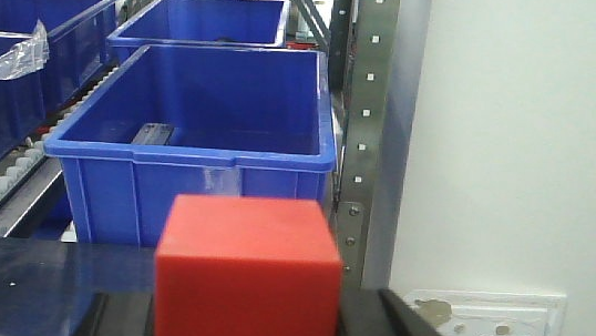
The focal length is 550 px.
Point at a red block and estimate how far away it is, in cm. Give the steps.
Pixel: (249, 267)
Endpoints: (156, 301), (337, 307)
Apparent span = sqrt((337 - 156)^2 + (307 - 301)^2) = 181 px
True span ≈ 3.2 cm
Distance = focal length * true span / apparent span = 550 * 3.2 / 181 = 9.7 cm
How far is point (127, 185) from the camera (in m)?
0.66
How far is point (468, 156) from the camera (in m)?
0.82
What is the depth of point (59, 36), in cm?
111.3
